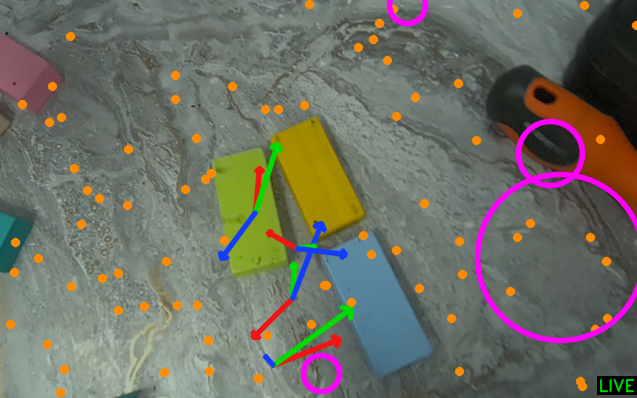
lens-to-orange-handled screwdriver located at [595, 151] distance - 20.7 cm.
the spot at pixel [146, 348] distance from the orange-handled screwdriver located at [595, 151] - 24.0 cm.
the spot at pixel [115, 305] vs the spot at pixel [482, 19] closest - The spot at pixel [115, 305].
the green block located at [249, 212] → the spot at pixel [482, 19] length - 18.4 cm.
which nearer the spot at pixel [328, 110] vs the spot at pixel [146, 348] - The spot at pixel [146, 348].
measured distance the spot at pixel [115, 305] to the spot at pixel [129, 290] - 1.0 cm.
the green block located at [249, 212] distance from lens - 20.2 cm.
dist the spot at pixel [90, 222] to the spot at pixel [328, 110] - 15.1 cm.
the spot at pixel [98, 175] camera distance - 21.7 cm.
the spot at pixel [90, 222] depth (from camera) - 20.8 cm.
